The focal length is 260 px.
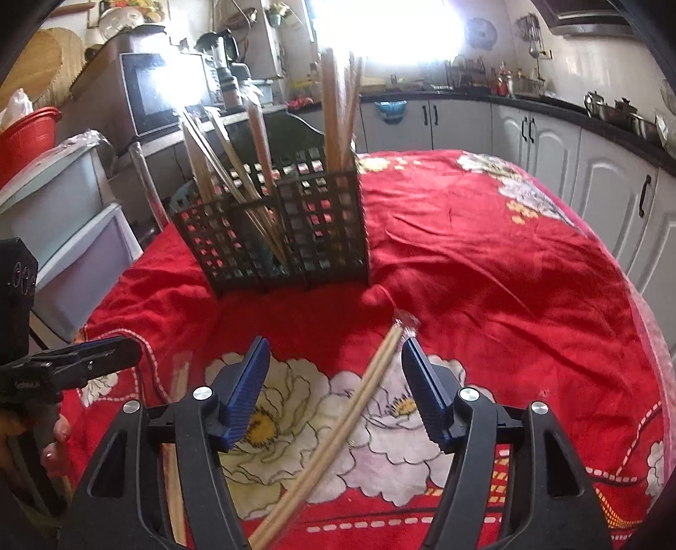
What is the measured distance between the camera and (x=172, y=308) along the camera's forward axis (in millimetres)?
261

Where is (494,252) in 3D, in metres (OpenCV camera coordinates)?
(0.150, -0.024, 0.213)

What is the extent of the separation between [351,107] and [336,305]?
15.7cm

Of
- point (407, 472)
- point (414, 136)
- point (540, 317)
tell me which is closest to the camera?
point (407, 472)

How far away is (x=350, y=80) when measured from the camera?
13.6 centimetres

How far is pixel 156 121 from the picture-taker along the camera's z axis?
1.510 feet

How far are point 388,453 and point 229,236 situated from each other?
21.2cm

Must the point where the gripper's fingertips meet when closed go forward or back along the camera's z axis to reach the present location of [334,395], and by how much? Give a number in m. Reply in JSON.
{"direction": "forward", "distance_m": 0.030}

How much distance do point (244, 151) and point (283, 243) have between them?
0.11 metres

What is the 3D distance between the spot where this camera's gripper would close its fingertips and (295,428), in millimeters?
67

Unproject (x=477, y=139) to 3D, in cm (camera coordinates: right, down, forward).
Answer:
(87.4, -85.8, 126.4)

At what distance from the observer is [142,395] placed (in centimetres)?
17.1

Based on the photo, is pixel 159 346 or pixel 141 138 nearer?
pixel 159 346

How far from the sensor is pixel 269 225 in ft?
0.70

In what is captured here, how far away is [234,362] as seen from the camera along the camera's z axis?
0.616 ft

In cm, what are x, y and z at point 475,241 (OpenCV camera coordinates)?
(14.2, -3.7, 23.4)

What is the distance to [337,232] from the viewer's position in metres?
0.21

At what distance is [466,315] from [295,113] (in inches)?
62.01

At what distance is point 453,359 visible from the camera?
0.16 m

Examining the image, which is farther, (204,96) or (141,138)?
(204,96)

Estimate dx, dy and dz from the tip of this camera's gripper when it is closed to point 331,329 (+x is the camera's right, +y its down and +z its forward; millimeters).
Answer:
(-5, 4, 73)

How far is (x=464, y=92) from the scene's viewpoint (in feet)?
3.69

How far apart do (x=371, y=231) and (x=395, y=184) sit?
15.0 centimetres

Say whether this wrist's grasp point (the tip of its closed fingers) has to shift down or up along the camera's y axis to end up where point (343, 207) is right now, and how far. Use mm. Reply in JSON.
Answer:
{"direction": "up", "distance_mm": 90}

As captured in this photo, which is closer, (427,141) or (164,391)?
(164,391)

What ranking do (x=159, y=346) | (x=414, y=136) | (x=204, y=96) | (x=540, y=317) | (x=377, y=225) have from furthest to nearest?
(x=414, y=136) → (x=204, y=96) → (x=377, y=225) → (x=159, y=346) → (x=540, y=317)

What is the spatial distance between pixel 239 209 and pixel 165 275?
194 millimetres
